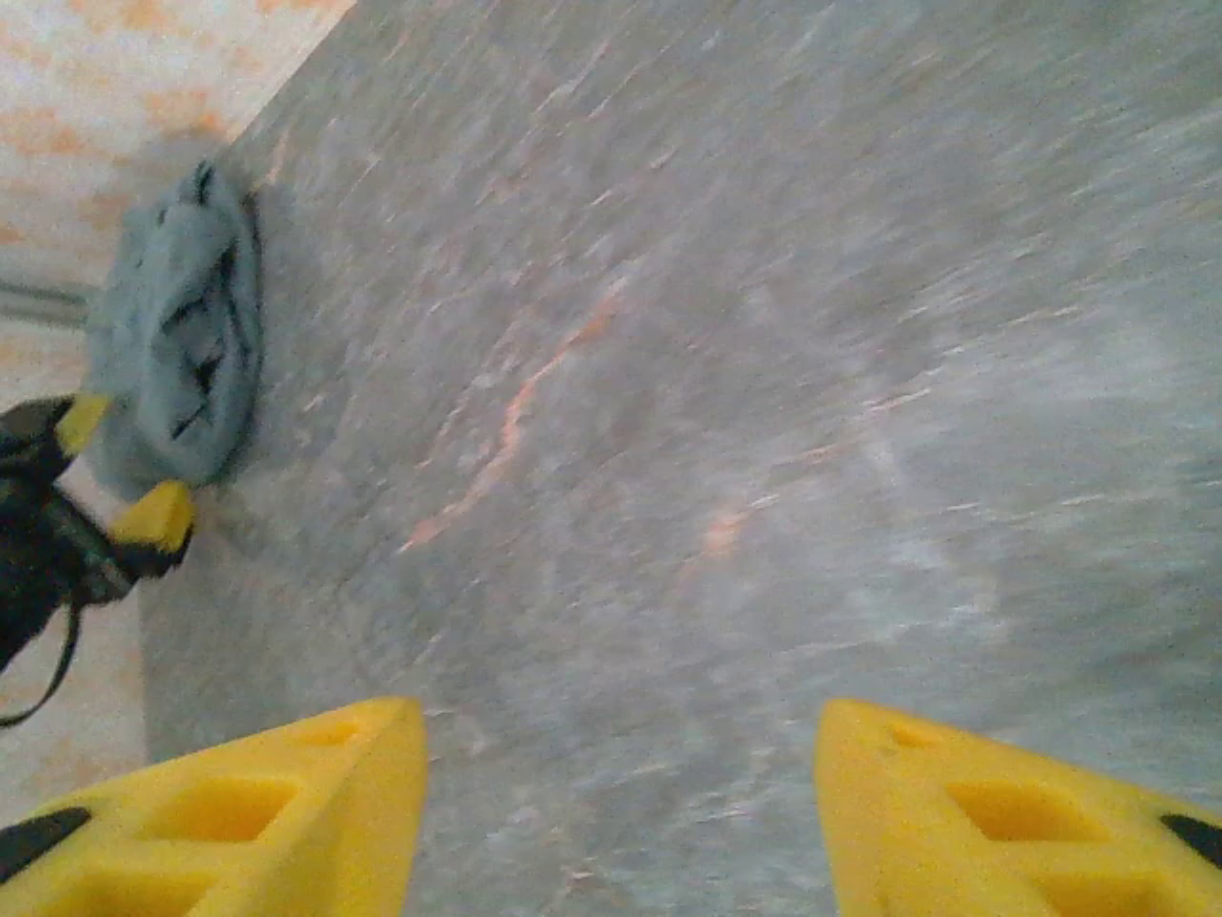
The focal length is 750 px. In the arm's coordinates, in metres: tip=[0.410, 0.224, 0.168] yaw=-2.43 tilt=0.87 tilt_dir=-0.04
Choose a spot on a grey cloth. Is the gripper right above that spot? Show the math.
Grey cloth: at (176, 342)
Going straight down, the gripper lands at: (972, 617)
Error right in the image ≈ -0.417 m
Error up in the image ≈ 0.132 m
Image right, in the arm's axes = (cos(yaw), sin(yaw)) = (cos(-2.43), sin(-2.43)) = (-0.757, -0.653)
Image up, in the arm's axes = (-sin(yaw), cos(yaw)) = (0.653, -0.757)
Move = error right × image right + error up × image up = -0.417 × (-0.757, -0.653) + 0.132 × (0.653, -0.757) = (0.402, 0.172) m
Target = tip + move = (0.410, 0.224) + (0.402, 0.172) = (0.812, 0.396) m
Length of the move = √(0.402² + 0.172²) = 0.437 m
Lined up (within 0.02 m)? 0.437 ≥ 0.02, so no
